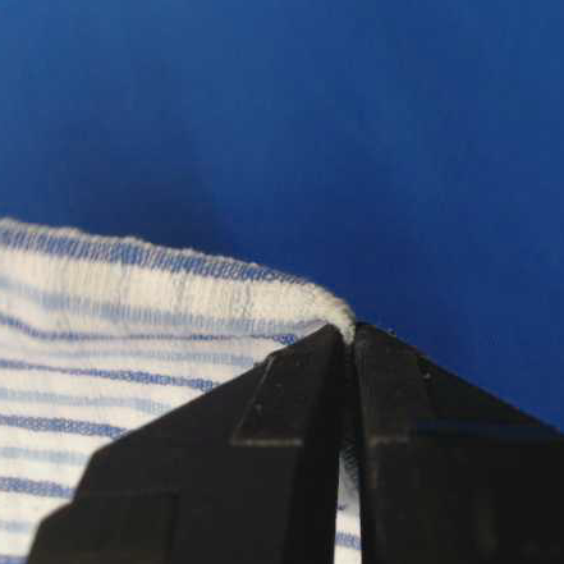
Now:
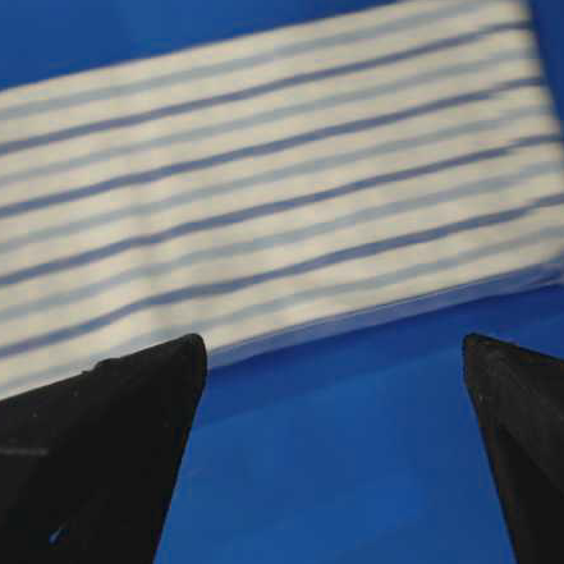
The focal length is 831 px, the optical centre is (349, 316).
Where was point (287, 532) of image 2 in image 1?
out of view
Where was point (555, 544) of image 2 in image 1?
on the gripper
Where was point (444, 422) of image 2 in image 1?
out of view
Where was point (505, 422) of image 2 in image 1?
on the gripper
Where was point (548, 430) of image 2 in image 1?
on the gripper
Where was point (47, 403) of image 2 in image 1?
on the gripper
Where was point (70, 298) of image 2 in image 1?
out of view
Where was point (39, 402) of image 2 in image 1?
on the gripper
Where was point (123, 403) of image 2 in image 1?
on the gripper
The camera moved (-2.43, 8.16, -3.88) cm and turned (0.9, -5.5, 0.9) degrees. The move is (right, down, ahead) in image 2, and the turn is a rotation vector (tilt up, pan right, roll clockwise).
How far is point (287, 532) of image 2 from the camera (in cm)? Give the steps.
Same point in image 1: out of view, so can't triangulate
Estimated depth: about 28.4 cm
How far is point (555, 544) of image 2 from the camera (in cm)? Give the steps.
Same point in image 1: it moves with the camera, so can't triangulate
Estimated depth: about 12.6 cm
